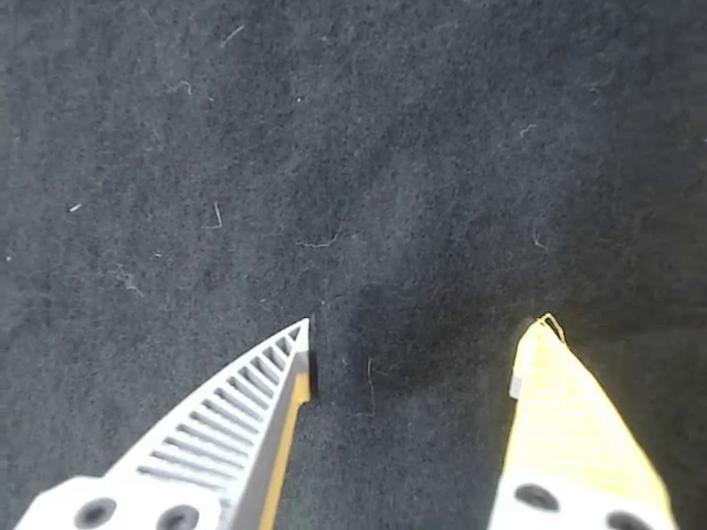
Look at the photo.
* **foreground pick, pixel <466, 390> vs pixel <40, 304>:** pixel <466, 390>
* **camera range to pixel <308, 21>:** 15 cm
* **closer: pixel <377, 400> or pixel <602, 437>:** pixel <602, 437>
